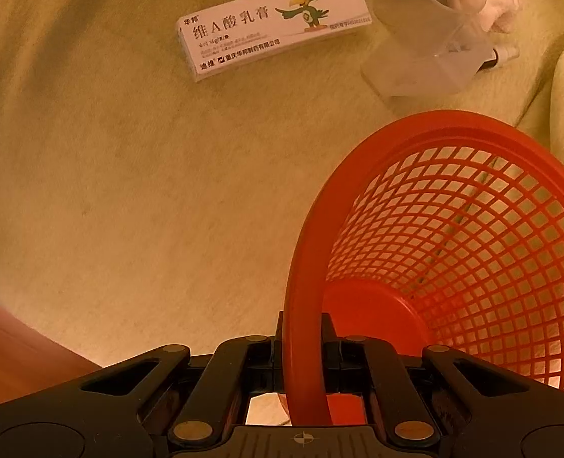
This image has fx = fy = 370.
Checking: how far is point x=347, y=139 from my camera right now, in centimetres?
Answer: 26.6
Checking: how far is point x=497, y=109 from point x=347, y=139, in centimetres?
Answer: 16.1
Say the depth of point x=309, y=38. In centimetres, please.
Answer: 21.7
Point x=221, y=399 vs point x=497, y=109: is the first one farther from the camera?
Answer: nope
